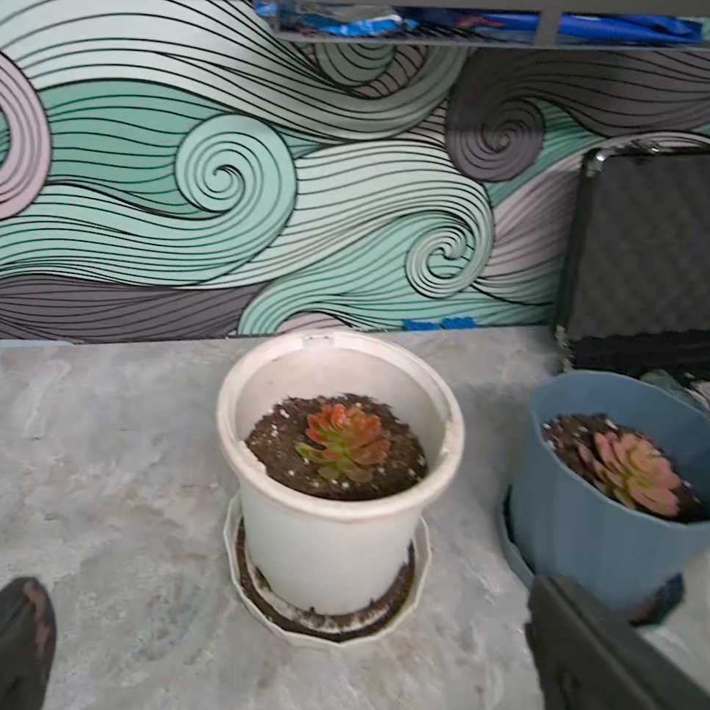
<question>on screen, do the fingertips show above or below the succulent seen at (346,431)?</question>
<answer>Below.</answer>
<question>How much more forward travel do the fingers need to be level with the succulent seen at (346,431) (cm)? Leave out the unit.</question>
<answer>22.0</answer>
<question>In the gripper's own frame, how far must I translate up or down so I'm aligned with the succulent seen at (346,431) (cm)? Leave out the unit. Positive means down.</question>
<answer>14.0</answer>
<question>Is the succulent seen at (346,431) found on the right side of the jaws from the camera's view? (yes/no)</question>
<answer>Yes.</answer>
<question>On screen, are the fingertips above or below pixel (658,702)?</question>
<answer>Above.</answer>
